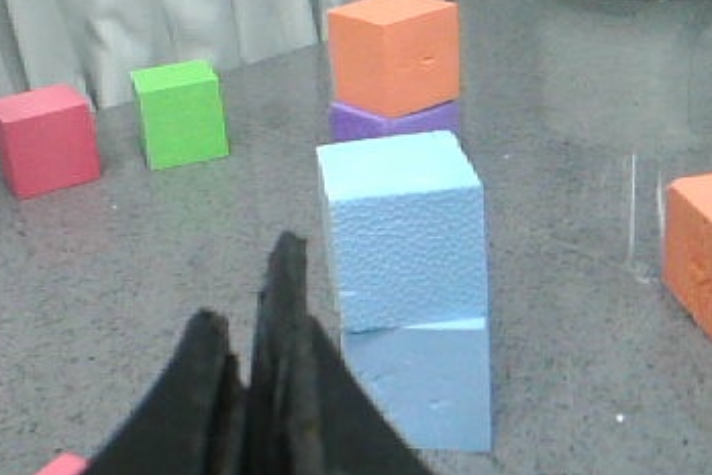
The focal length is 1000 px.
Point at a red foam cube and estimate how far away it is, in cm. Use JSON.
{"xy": [43, 127], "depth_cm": 70.7}
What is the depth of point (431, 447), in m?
0.423
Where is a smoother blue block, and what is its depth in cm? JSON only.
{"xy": [423, 376], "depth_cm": 41.2}
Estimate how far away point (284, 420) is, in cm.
9.8
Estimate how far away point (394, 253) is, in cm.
39.4
